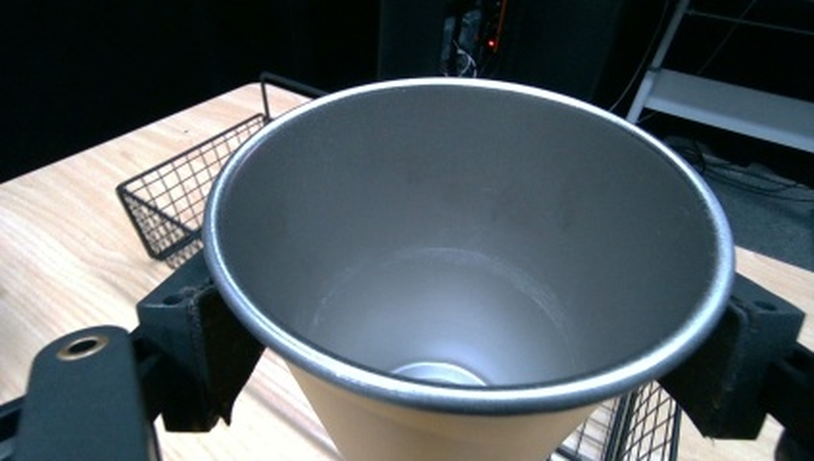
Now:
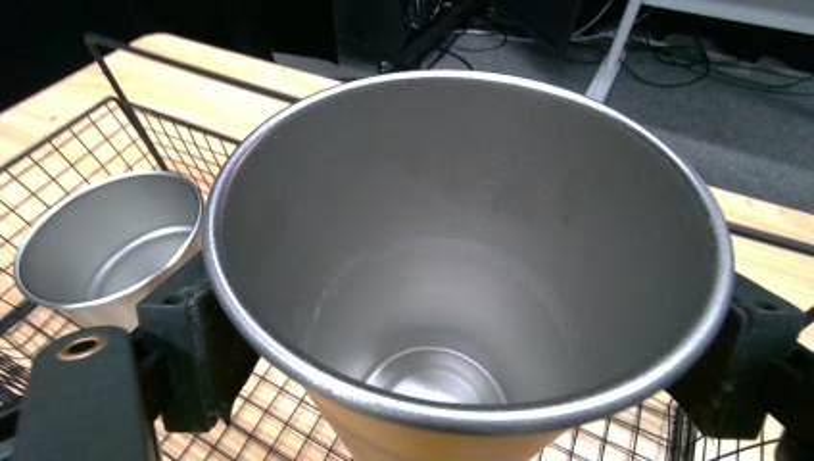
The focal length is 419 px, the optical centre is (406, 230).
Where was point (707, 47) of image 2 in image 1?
[703, 149]
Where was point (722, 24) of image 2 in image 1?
[716, 131]
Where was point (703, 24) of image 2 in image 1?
[699, 130]
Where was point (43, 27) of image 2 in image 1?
[142, 74]
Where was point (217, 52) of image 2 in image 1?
[307, 100]
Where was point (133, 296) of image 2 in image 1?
hidden
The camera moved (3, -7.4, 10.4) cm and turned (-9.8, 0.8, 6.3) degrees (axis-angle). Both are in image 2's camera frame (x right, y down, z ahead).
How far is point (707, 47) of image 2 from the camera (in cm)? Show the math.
Match in image 1: (703, 149)
Lens distortion: small
Without the rotation = (703, 149) rotated by (9.8, -0.8, -6.3) degrees = (696, 39)
Disparity in x = 696 − 707 = -11 px
Pixels from centre = 696 − 406 = 290 px
Depth = (focal length × move right − pixels from centre × move ahead) / disparity = (419 × 3 − 290 × 10.4) / (-11) = (1257 − 3016) / (-11) = -1759 / (-11) = 159.9 cm
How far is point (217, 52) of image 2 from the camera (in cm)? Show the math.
Match in image 1: (307, 100)
Lens distortion: small
Without the rotation = (307, 100) rotated by (9.8, -0.8, -6.3) degrees = (275, 29)
Disparity in x = 275 − 217 = 58 px
Pixels from centre = 275 − 406 = -131 px
Depth = (focal length × move right − pixels from centre × move ahead) / disparity = (419 × 3 − (-131) × 10.4) / 58 = (1257 − (-1362.4)) / 58 = 2619.4 / 58 = 45.2 cm
